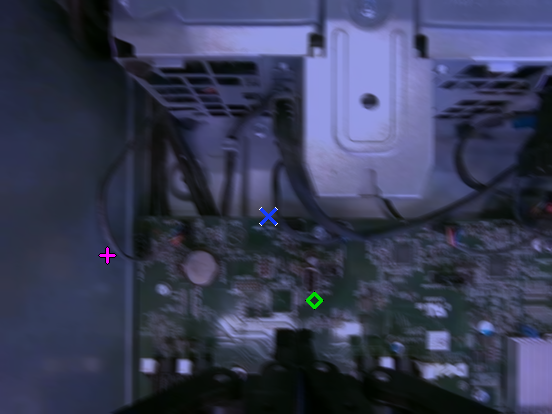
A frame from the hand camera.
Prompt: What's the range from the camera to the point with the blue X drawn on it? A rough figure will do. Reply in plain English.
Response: From the lens, the point with the blue X drawn on it is about 0.22 m away.

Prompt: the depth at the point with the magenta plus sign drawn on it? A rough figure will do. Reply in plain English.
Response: The depth at the point with the magenta plus sign drawn on it is 0.18 m.

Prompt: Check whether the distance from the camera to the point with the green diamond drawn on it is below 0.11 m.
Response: Nope

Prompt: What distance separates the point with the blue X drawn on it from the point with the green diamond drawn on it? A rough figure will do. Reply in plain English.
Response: distance from the point with the blue X drawn on it to the point with the green diamond drawn on it is roughly 0.06 m

